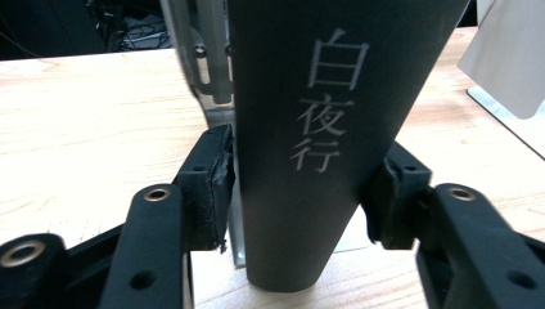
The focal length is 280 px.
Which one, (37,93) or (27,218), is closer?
(27,218)

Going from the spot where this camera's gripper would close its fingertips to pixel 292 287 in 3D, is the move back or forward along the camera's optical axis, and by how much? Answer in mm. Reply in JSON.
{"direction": "forward", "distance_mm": 24}

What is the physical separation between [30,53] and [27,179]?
4.321 feet

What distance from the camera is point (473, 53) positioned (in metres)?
0.232

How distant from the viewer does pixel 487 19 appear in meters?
0.215

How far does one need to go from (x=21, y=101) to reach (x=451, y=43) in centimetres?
44.7

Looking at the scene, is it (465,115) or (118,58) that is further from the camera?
(118,58)

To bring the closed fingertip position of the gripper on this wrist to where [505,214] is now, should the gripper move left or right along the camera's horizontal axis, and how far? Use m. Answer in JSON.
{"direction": "right", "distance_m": 0.140}

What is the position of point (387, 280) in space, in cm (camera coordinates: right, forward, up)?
(6.2, 14.9, -6.7)

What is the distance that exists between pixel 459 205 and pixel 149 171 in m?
0.182

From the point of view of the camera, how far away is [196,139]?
0.703ft

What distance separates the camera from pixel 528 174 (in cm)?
19.9

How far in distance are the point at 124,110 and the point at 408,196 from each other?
0.762 feet

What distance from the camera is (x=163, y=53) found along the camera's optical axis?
0.964 ft

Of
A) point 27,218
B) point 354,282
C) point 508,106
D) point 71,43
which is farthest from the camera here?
point 71,43

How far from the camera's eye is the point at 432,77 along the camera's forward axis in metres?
0.277

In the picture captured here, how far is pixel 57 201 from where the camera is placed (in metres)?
0.176

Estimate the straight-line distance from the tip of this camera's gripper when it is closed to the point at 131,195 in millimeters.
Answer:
125

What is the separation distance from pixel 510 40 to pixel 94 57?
0.369 meters

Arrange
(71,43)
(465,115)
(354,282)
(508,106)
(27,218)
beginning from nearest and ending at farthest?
(354,282) < (27,218) < (508,106) < (465,115) < (71,43)

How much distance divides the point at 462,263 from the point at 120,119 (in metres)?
0.242

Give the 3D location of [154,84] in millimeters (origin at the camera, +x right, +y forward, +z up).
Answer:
(-110, 259, 66)

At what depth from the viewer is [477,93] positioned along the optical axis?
0.850ft

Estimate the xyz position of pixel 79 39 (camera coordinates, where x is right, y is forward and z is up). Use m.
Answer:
(-0.834, 1.192, 0.498)

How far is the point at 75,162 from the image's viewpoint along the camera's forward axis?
0.647 feet

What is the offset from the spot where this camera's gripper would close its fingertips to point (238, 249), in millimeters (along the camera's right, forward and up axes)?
(-28, 40, -49)

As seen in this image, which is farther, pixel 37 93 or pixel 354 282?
pixel 37 93
